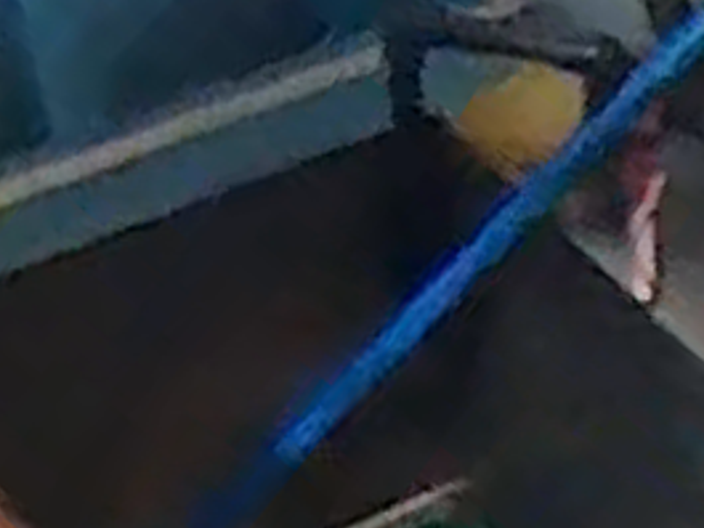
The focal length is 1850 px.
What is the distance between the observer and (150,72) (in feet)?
4.165

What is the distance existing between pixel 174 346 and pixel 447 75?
240 millimetres

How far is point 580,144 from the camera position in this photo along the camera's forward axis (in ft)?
3.540

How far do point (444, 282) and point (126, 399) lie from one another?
8.60 inches

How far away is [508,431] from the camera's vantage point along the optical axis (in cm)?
139.9

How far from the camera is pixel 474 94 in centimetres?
113.5

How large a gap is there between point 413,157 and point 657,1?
0.597 feet

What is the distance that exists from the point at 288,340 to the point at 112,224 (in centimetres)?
17.1

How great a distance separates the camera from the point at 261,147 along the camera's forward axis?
1.144m

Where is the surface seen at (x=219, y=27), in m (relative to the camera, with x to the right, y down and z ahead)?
(-0.090, -0.159, 1.267)

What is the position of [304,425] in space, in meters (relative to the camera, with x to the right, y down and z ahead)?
(-0.030, 0.102, 1.158)

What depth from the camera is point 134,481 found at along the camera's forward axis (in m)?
1.212

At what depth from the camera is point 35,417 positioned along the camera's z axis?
3.676ft

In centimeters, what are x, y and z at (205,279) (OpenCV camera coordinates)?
(-9.0, 1.0, 114.8)

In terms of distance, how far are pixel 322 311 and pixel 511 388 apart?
0.722ft

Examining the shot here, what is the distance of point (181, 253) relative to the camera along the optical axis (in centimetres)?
112.8

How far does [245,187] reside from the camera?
3.689ft

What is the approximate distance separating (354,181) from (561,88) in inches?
5.54
